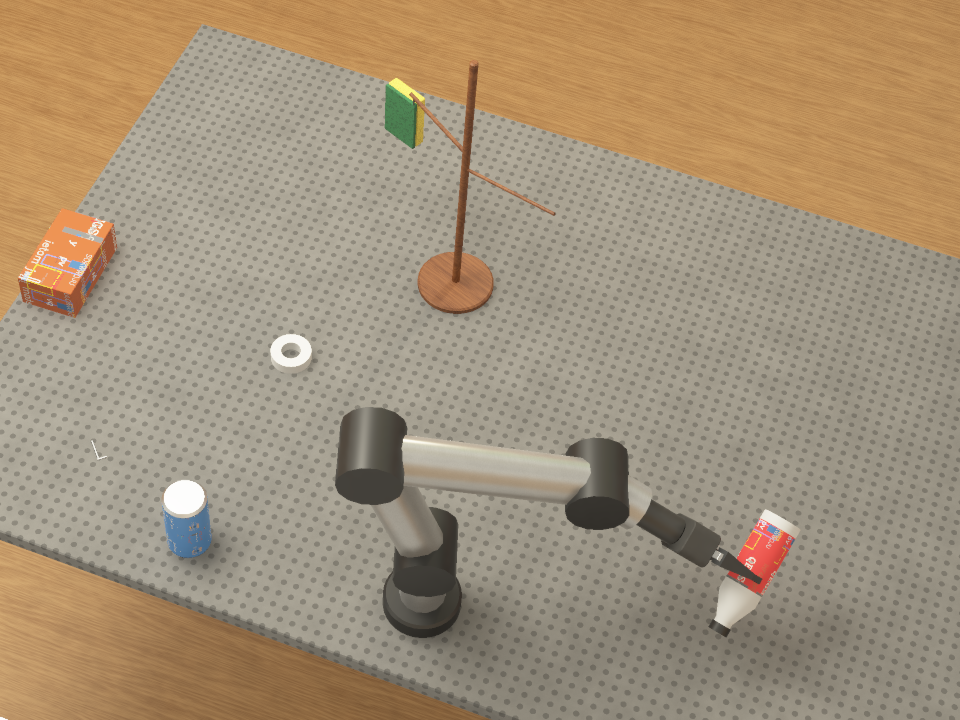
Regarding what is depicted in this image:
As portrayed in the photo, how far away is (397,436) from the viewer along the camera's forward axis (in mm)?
2379

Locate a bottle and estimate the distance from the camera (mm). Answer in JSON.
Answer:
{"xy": [760, 563], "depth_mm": 2584}

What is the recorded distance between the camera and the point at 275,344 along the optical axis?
2.952 m

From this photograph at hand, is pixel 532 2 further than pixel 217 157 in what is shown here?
Yes

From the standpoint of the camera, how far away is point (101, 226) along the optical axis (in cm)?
301.8

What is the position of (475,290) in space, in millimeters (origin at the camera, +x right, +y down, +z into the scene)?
(-8, -116, 3052)

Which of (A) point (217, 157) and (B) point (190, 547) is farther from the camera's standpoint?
(A) point (217, 157)

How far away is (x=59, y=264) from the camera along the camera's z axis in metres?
2.965

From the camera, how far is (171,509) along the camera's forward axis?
263.6cm

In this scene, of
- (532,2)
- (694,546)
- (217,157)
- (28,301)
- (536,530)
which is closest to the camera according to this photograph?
(694,546)

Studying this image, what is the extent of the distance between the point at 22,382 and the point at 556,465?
0.938 meters

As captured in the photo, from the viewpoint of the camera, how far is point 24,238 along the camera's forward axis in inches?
168.96

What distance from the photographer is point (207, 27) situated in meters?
3.403

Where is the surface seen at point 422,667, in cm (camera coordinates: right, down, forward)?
(-8.3, 44.6, 264.6)

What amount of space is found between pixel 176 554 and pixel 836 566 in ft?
3.288

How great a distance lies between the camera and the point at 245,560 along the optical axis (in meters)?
2.733

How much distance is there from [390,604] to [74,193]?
2060 millimetres

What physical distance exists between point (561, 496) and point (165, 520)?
1.974 ft
